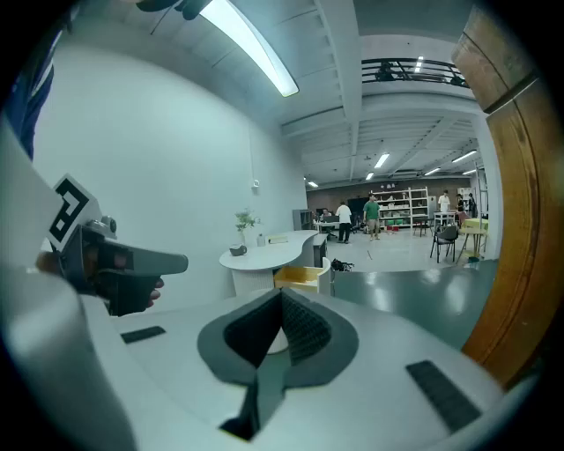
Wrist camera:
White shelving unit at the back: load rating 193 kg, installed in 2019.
Query: camera distance: point [361, 194] less than point [307, 214]?
Result: No.
Query: Let me know the depth of the point at [303, 278].
Result: 0.87 meters.
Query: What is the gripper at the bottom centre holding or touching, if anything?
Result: Nothing that I can see
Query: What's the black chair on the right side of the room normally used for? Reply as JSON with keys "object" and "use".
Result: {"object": "black chair", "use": "sitting on"}
Query: In this picture, how far from the camera is point [330, 193]?
Result: 5.63 meters.
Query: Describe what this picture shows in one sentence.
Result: A fisheye view from a gripper in a large indoor workspace, with a curved white table holding a plant, a second gripper held in a hand on the left, and people and shelves in the background.
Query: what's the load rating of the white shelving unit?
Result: 193 kg
Query: If you stretched a string from the point at [303, 278] straight to point [325, 158], how long would it be?
Result: 3.91 meters.
